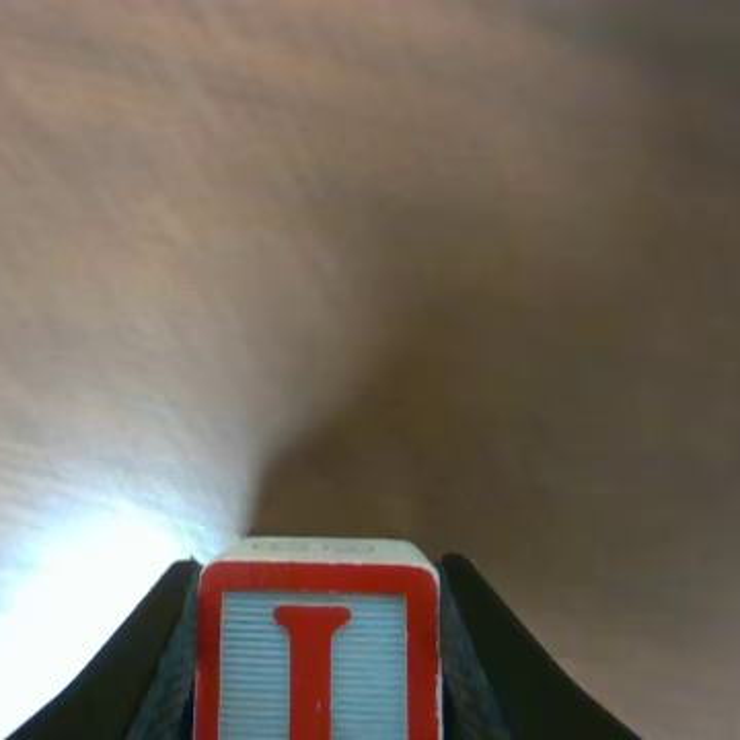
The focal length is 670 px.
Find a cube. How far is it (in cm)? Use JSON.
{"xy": [319, 607], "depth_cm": 8.0}
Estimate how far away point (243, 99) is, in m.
0.113
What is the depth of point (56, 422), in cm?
11.7
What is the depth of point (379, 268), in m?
0.112
